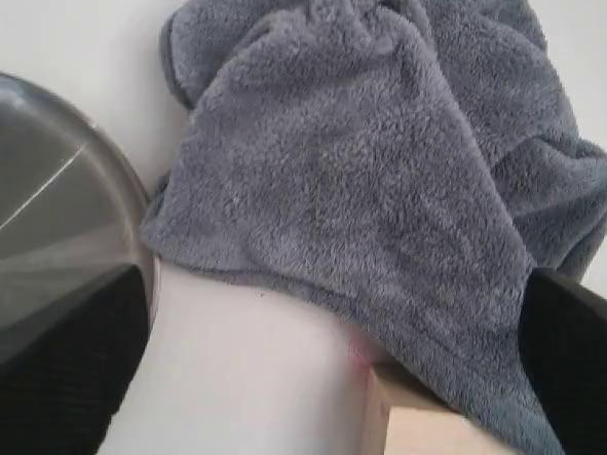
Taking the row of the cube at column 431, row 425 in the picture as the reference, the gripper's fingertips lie above it.
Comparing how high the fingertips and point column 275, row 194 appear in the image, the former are lower.
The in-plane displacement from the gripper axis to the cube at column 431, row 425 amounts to 2 inches to the right and 5 inches down.
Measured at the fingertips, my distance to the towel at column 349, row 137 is 5 inches.
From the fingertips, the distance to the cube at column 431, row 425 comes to 6 inches.
